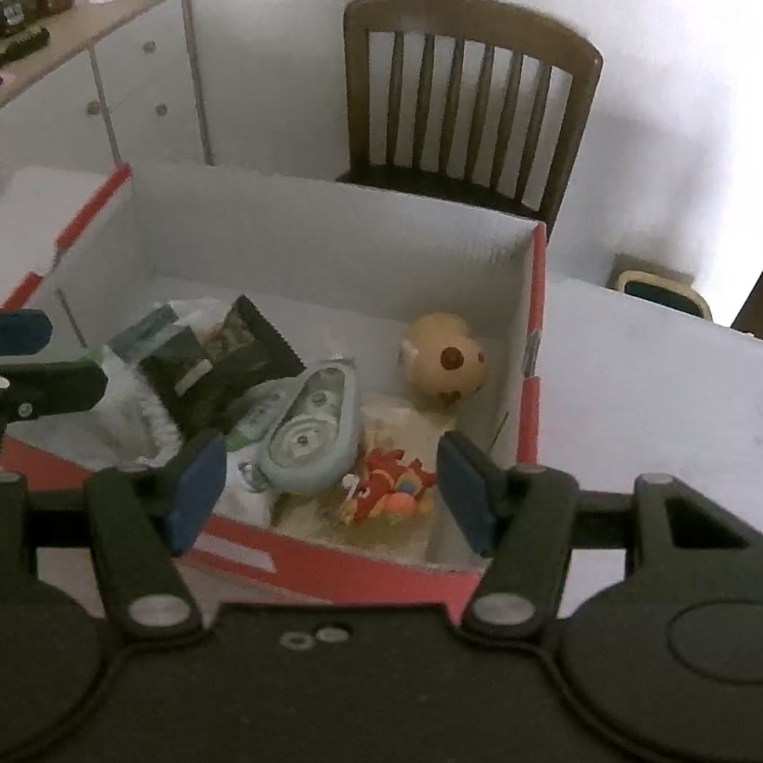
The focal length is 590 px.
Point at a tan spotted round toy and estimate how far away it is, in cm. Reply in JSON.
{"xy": [444, 363], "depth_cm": 32.0}
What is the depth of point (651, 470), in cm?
32.5
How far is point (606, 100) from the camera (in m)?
0.927
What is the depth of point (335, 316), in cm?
41.6
